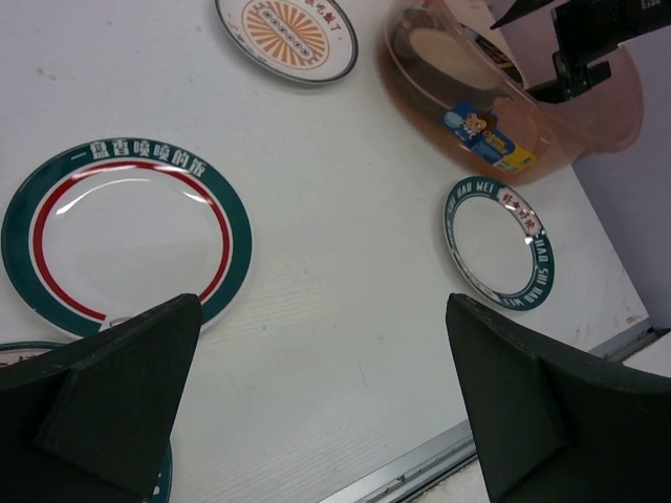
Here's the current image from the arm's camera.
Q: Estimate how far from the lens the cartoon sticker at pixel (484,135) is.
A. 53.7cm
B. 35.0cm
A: A
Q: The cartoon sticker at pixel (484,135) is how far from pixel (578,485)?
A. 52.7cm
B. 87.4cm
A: A
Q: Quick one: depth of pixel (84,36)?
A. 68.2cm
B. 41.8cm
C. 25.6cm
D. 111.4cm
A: B
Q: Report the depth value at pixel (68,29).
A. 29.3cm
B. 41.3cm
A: B
